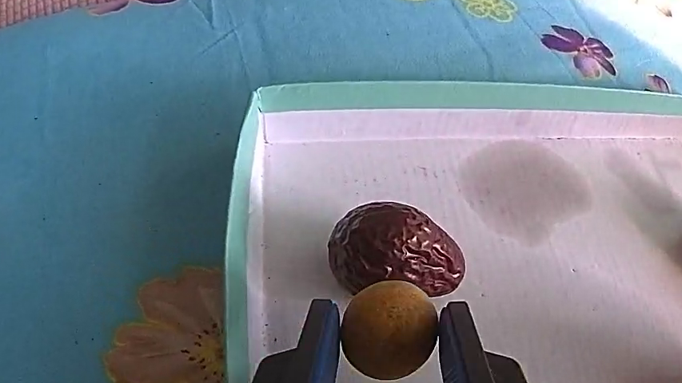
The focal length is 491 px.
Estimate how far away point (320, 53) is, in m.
0.23
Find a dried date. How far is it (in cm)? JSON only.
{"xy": [396, 247], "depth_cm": 14.6}
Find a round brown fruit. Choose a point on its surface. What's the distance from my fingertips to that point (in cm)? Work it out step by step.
Where the fingertips would meet: pixel (382, 312), depth ≈ 13.1 cm
Round brown fruit: pixel (389, 339), depth ≈ 11.7 cm
Ahead = object depth - fingertip depth = 11.7 - 13.1 = -1.4 cm
Right of the fingertips ≈ 0.2 cm
Down from the fingertips ≈ 0.3 cm
Total distance = √(ahead² + right² + down²) = √((-1.4)² + 0.2² + 0.3²) = 1.4 cm
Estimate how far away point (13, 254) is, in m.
0.16
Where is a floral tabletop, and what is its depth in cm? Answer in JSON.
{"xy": [0, 198], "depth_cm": 16.7}
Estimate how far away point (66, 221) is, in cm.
16.8
